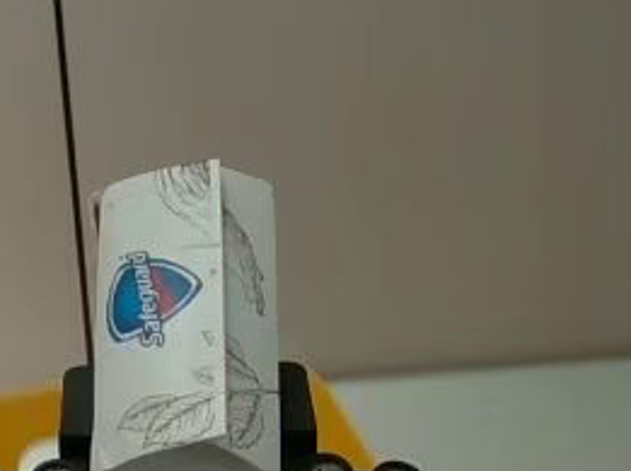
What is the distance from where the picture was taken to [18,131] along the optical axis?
510 millimetres

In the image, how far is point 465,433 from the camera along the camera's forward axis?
0.597 meters

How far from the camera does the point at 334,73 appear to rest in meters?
0.541

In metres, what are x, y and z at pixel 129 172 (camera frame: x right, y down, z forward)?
(-0.107, -0.036, 0.539)

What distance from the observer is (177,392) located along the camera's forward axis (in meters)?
0.144

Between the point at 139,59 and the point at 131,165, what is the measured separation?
2.45 inches

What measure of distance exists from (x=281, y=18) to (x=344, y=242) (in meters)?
0.147

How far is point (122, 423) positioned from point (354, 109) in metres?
0.425

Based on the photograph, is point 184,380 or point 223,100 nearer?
point 184,380

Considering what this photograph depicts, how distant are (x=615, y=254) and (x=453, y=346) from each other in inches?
4.52

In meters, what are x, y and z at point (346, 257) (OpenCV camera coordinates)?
(0.018, 0.014, 0.601)

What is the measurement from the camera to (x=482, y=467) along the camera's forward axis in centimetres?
57.0

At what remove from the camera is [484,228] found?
613 millimetres

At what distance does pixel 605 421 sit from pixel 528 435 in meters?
0.052

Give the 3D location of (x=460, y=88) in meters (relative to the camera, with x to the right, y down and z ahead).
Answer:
(0.079, -0.082, 0.563)

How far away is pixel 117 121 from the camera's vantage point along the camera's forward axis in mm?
523

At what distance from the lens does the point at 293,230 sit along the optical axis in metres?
0.584

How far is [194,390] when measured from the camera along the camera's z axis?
0.471 feet

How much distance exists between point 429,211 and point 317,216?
68 millimetres
